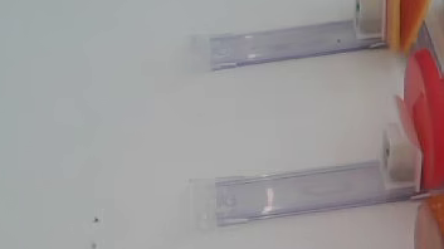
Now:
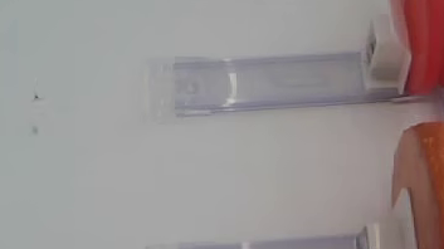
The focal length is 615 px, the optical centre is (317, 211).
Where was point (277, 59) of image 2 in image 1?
[305, 173]
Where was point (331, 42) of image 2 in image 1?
[352, 155]
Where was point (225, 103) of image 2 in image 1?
[263, 212]
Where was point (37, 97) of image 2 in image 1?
[96, 220]
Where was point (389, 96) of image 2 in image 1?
[407, 194]
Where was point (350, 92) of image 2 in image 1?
[372, 194]
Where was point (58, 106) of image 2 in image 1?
[115, 225]
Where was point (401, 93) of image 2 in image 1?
[418, 191]
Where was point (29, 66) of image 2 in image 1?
[91, 195]
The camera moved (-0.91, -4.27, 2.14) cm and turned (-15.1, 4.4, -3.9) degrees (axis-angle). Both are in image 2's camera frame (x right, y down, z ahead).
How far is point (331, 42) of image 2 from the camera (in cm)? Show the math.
Match in image 1: (352, 155)
Lens distortion: small
With the camera's turn undone = (352, 155) rotated by (15.1, -4.4, 3.9) degrees = (315, -15)
Parallax in y = -15 - 42 = -57 px
Pixels from centre = -15 - 211 = -226 px
Depth = (focal length × move down - pixels from centre × move ahead) / parallax = (615 × (-4.27) - (-226) × 2.14) / (-57) = (-2626.05 - (-483.64)) / (-57) = -2142.41 / (-57) = 37.6 cm
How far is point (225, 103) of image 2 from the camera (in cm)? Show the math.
Match in image 1: (263, 212)
Lens distortion: small
With the camera's turn undone = (263, 212) rotated by (15.1, -4.4, 3.9) degrees = (218, 40)
Parallax in y = 40 - 103 = -63 px
Pixels from centre = 40 - 211 = -171 px
Depth = (focal length × move down - pixels from centre × move ahead) / parallax = (615 × (-4.27) - (-171) × 2.14) / (-63) = (-2626.05 - (-365.94)) / (-63) = -2260.11 / (-63) = 35.9 cm
